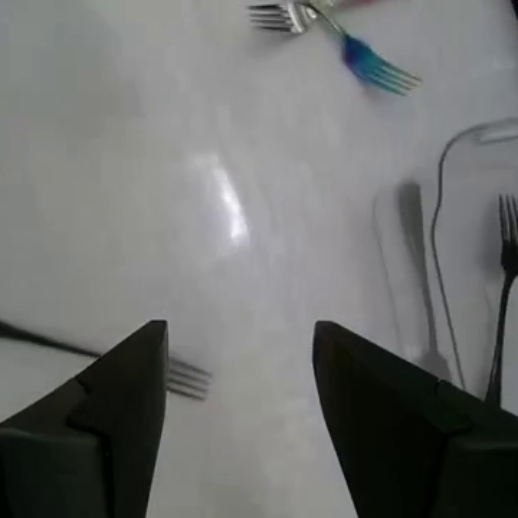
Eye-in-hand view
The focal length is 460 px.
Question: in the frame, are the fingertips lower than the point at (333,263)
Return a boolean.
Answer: True.

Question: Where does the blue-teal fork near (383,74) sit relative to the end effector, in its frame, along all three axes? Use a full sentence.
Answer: For the tool tip to get to the blue-teal fork near (383,74), move it 148 mm right, 68 mm up and 337 mm forward.

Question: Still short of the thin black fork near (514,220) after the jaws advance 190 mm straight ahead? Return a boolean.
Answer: True

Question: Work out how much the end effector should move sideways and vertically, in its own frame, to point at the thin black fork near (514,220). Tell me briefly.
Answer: Go 259 mm right and 50 mm down.

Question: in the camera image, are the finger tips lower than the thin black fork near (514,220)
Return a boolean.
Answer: True.

